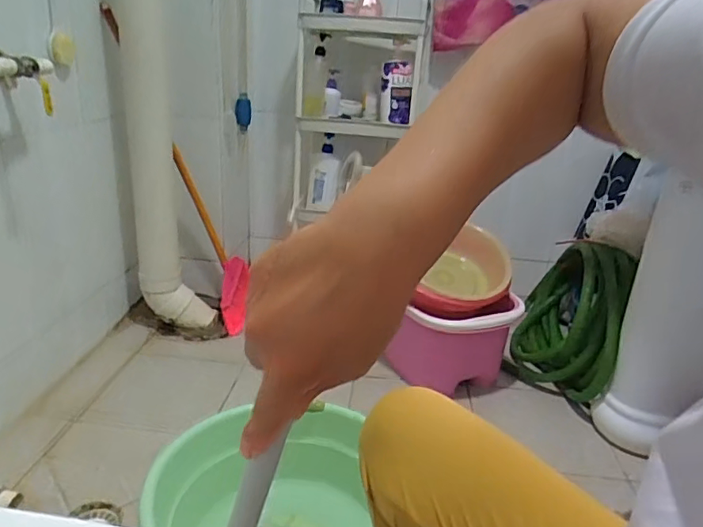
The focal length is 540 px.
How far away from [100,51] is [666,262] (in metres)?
1.327

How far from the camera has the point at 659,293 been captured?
112.7 centimetres

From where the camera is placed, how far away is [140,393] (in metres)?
1.220

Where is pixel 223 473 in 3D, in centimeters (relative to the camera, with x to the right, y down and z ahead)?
(-22.8, 37.5, 96.6)

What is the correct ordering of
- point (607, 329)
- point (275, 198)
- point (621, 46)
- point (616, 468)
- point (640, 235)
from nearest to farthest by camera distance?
point (621, 46), point (616, 468), point (607, 329), point (640, 235), point (275, 198)

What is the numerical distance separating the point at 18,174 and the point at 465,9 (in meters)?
1.265

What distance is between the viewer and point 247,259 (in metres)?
1.813

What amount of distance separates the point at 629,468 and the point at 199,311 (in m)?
1.104

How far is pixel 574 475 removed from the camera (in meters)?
1.100

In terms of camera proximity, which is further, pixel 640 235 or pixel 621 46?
pixel 640 235

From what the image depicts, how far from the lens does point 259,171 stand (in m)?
1.751

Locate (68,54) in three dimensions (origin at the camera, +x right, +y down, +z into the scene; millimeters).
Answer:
(-613, -452, 1174)

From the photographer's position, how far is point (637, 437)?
44.62 inches

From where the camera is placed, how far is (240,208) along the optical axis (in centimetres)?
177.1

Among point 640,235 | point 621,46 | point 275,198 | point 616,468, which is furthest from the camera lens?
point 275,198

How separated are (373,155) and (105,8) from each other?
0.775 m

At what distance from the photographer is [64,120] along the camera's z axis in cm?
121.3

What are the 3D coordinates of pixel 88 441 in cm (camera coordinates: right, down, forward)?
(-54.9, 37.2, 113.0)

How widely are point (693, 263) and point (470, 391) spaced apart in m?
0.575

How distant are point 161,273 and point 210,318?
0.617 feet

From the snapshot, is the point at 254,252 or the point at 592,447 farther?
the point at 254,252

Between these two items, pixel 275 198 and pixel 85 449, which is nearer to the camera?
pixel 85 449

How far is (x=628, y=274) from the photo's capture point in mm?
1282
